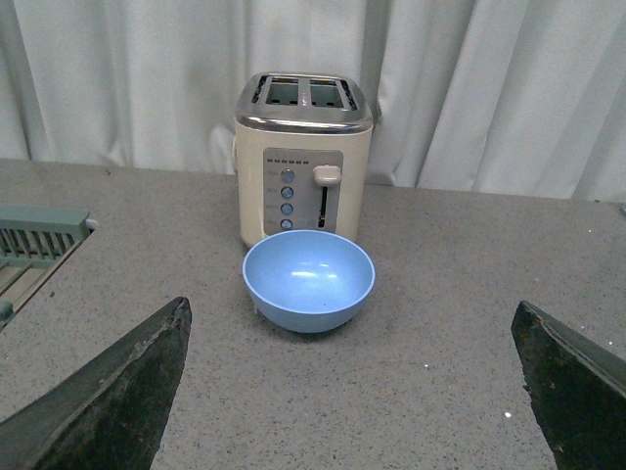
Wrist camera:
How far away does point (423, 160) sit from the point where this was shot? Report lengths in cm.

69.0

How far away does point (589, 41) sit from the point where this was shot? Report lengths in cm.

56.6

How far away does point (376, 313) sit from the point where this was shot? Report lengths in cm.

43.7

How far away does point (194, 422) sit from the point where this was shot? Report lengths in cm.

31.5

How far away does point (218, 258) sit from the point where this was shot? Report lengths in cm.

50.5

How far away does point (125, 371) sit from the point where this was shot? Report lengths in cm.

7.1

